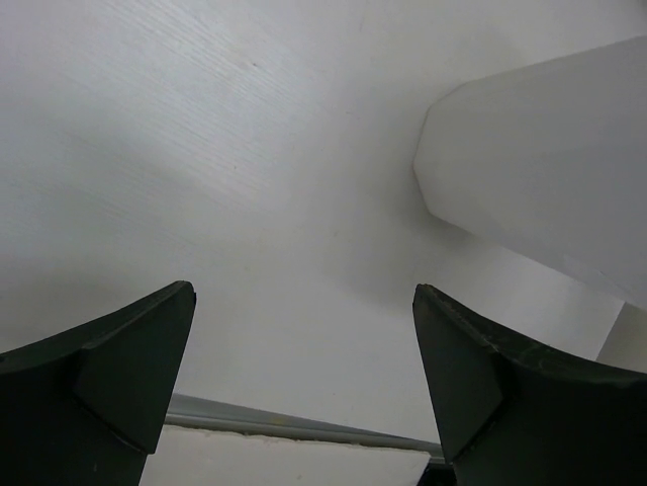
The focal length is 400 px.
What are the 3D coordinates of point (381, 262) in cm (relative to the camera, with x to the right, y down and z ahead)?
(7.3, 1.8, 44.3)

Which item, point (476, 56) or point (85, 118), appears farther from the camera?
point (476, 56)

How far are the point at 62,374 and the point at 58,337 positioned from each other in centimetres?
2.2

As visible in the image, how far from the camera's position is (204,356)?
1.226ft

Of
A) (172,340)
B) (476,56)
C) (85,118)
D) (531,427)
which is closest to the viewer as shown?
(531,427)

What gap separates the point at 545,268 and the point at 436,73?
1.163 ft

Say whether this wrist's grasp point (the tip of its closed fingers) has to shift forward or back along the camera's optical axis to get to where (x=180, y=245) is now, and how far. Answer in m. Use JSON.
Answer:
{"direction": "forward", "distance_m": 0.188}

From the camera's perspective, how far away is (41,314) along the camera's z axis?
0.993 ft

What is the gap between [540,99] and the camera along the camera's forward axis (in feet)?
0.984

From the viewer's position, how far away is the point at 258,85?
13.10 inches

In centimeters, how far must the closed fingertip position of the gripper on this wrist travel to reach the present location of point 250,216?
22.2

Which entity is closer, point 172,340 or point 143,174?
point 172,340

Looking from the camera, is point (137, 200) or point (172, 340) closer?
point (172, 340)

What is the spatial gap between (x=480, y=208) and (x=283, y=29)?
0.757 ft

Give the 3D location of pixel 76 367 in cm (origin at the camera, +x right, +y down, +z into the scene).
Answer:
(-4.8, 2.4, 7.9)

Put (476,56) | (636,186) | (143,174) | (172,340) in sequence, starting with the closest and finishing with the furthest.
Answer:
(172,340), (636,186), (143,174), (476,56)

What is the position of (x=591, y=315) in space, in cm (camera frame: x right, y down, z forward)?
(48.6, 12.1, 69.1)

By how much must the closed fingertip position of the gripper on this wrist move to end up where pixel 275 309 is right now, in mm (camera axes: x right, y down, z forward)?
(-35, 45, 247)

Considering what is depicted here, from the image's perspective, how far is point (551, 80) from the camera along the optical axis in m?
0.300

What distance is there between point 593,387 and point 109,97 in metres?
0.326

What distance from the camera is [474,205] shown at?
36.3 cm

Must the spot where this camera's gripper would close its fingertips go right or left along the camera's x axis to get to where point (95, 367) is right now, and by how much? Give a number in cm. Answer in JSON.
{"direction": "left", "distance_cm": 4.3}

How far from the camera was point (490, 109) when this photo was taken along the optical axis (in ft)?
1.125

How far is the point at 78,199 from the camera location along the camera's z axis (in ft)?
0.966

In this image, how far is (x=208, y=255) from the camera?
35.1cm

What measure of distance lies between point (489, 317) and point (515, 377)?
1.751 feet

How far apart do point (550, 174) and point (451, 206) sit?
12.5 cm
